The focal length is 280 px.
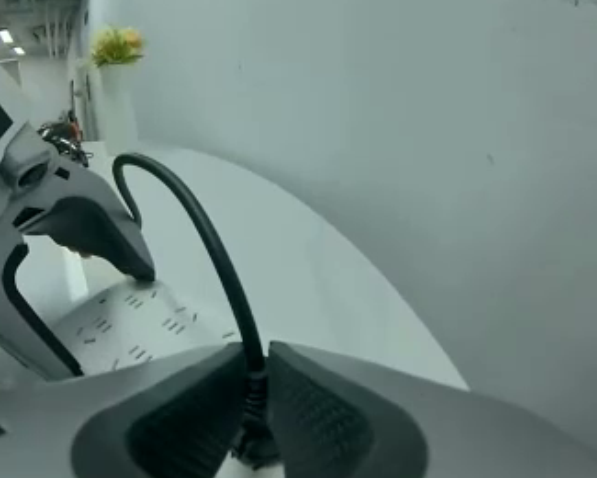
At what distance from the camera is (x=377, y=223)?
1.355ft

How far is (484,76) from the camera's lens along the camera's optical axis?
25.7 cm

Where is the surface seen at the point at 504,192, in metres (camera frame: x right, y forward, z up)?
(0.235, 0.284, 0.047)

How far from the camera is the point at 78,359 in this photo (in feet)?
0.440

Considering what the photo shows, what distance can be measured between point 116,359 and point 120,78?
0.728m

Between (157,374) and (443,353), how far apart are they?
0.225m

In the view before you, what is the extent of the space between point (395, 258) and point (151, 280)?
1.073 ft

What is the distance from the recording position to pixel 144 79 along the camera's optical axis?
0.982 m

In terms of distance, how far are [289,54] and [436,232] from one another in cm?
38.0

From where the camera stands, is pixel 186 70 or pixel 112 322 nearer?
pixel 112 322

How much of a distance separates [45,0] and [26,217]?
192.83 inches

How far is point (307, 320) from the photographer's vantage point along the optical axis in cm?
23.3

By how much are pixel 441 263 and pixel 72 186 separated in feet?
1.330

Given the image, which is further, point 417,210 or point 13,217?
point 417,210

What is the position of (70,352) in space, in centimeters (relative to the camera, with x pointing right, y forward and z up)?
(-14.1, 13.7, -7.7)

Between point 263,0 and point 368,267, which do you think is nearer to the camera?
point 368,267

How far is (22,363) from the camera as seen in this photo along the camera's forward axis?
0.329 ft

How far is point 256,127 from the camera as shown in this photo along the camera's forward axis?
0.550 metres

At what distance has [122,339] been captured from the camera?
0.155m

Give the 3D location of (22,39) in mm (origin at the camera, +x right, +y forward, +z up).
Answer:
(-4347, 2427, 3169)

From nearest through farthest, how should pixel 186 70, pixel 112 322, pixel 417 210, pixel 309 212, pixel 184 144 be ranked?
pixel 112 322
pixel 417 210
pixel 309 212
pixel 186 70
pixel 184 144

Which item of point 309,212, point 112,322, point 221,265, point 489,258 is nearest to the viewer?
point 221,265

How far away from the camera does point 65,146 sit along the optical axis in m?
0.565
